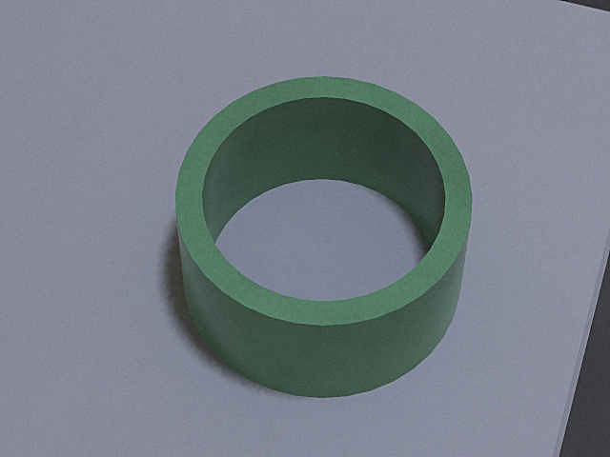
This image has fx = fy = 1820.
Input: Quick one: depth of pixel (405, 353)?
Output: 0.575 metres.
Input: Camera distance of pixel (391, 102)?
Output: 0.586 metres.
Input: how far between pixel (226, 174) and pixel (438, 151)
Output: 0.071 metres.
Input: What's the distance between pixel (74, 94) and pixel (391, 102)?
Output: 0.126 metres.
